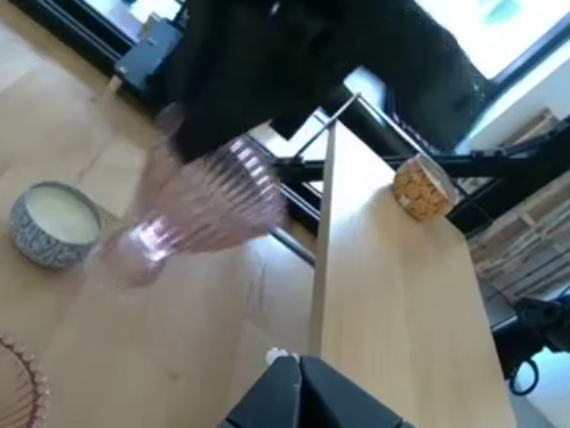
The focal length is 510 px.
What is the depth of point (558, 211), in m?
3.415
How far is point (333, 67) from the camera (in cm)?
20.4
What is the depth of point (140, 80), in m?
0.548
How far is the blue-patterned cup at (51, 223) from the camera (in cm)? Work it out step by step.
Actual span: about 5.7 cm
Endpoints: (18, 201), (91, 249)
Span in pixels = sqrt((91 - 18)^2 + (249 - 201)^2) = 87 px
Depth = focal length * actual span / span in pixels = 510 * 5.7 / 87 = 33.4 cm
